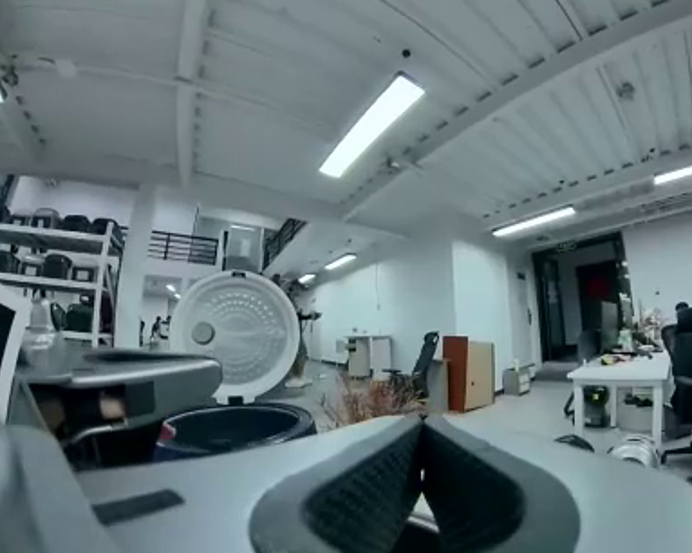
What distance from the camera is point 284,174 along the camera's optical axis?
3.12 m

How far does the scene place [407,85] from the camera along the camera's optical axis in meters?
1.36

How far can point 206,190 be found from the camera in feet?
10.29

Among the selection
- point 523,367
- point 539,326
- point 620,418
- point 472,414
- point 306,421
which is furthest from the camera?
point 539,326

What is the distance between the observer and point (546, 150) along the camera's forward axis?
212.4cm

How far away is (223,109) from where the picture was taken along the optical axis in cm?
213.4

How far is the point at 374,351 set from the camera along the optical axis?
4.34 meters

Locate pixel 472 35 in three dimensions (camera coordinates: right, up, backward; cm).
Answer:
(67.3, 153.2, -124.9)

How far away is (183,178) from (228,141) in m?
0.73

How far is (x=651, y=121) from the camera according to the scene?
4.170ft

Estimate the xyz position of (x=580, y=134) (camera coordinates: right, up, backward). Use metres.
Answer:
(2.104, 1.406, -1.766)

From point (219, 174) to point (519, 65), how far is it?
3162 millimetres

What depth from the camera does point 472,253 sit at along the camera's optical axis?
359.9 cm

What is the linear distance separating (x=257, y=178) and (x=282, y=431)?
3229 millimetres

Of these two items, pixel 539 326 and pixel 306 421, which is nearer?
pixel 306 421

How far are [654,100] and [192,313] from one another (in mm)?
3194

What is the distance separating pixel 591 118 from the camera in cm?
155.0

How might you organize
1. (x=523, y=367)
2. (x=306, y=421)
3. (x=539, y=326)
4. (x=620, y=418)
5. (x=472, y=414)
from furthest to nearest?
1. (x=539, y=326)
2. (x=523, y=367)
3. (x=472, y=414)
4. (x=620, y=418)
5. (x=306, y=421)

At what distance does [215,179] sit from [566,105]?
3.67 m

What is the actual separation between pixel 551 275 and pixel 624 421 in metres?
2.93

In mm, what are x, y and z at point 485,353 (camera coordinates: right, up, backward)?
(1747, -1009, -3097)

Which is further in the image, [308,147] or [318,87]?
[308,147]

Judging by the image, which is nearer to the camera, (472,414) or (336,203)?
(472,414)
